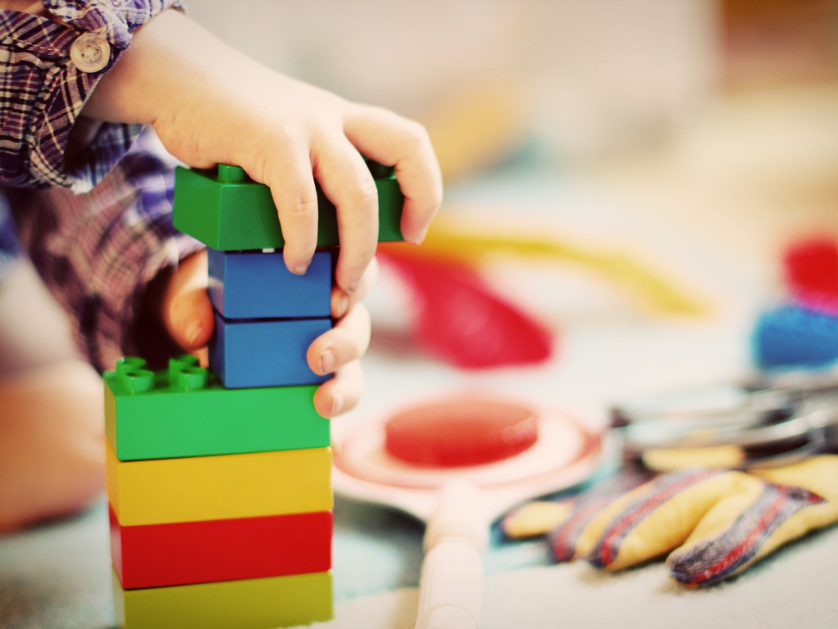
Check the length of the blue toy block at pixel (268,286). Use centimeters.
About 3.4 centimeters, I think.

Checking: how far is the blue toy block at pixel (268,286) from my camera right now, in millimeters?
About 343 millimeters.

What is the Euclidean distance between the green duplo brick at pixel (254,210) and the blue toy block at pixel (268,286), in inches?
Close to 0.9 inches.

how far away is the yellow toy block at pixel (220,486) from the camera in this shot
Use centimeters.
Its depth is about 34.8 centimeters.

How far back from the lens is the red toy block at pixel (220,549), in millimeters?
Maybe 350 millimeters.

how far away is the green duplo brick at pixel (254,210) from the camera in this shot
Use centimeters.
Depth: 33.3 centimeters.

